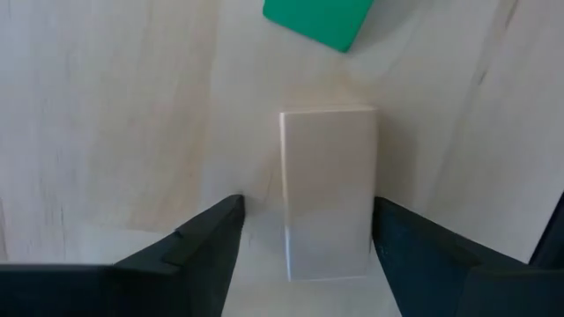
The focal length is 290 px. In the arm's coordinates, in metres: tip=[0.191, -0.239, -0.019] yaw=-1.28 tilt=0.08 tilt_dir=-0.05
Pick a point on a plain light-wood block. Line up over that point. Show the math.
Plain light-wood block: pixel (328, 190)
Where the gripper would land: (310, 211)
Offset right in the image: about 0.005 m
Offset up in the image: about 0.012 m
Image right, in the arm's axes = (cos(yaw), sin(yaw)) = (cos(-1.28), sin(-1.28)) = (0.287, -0.958)
Image up, in the arm's axes = (-sin(yaw), cos(yaw)) = (0.958, 0.287)
Move = offset right * image right + offset up * image up = 0.005 * (0.287, -0.958) + 0.012 * (0.958, 0.287) = (0.013, -0.001) m
New position = tip + move = (0.191, -0.239) + (0.013, -0.001) = (0.204, -0.240) m
Length of the move = sqrt(0.013^2 + (-0.001)^2) = 0.013 m
Lined up to begin with (within 0.02 m)? 0.013 < 0.02, so yes
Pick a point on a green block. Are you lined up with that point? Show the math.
Green block: pixel (319, 20)
Where the gripper would land: (310, 211)
Offset right in the image: about 0.001 m
Offset up in the image: about 0.066 m
Image right, in the arm's axes = (cos(yaw), sin(yaw)) = (cos(-1.28), sin(-1.28)) = (0.287, -0.958)
Image up, in the arm's axes = (-sin(yaw), cos(yaw)) = (0.958, 0.287)
Move = offset right * image right + offset up * image up = 0.001 * (0.287, -0.958) + 0.066 * (0.958, 0.287) = (0.064, 0.018) m
New position = tip + move = (0.191, -0.239) + (0.064, 0.018) = (0.255, -0.221) m
Length of the move = sqrt(0.064^2 + 0.018^2) = 0.066 m
Lined up (within 0.02 m)? 0.066 >= 0.02, so no
